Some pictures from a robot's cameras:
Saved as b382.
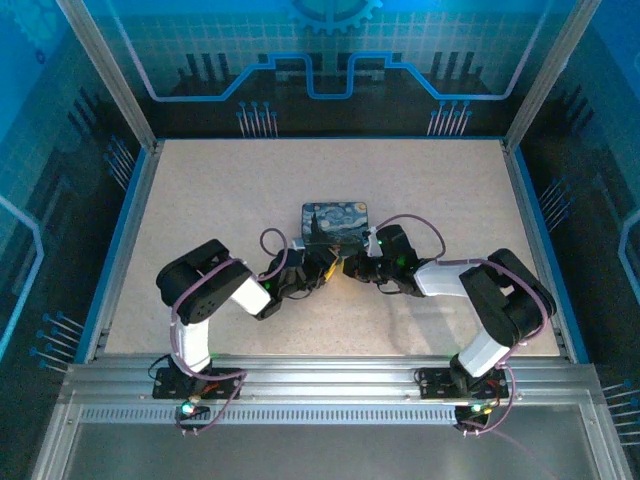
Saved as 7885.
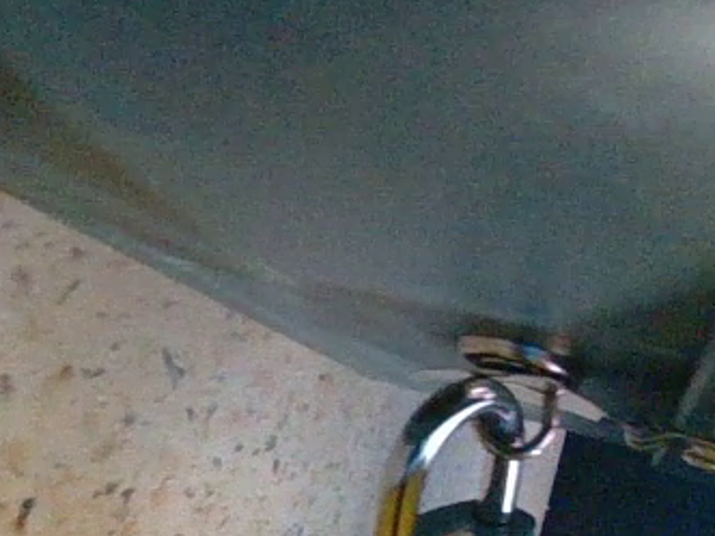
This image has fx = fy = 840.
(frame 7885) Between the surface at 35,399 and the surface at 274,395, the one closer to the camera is the surface at 35,399.
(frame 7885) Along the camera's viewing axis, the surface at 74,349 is 9 cm out.
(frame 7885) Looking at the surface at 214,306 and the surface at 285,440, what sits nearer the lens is the surface at 214,306.
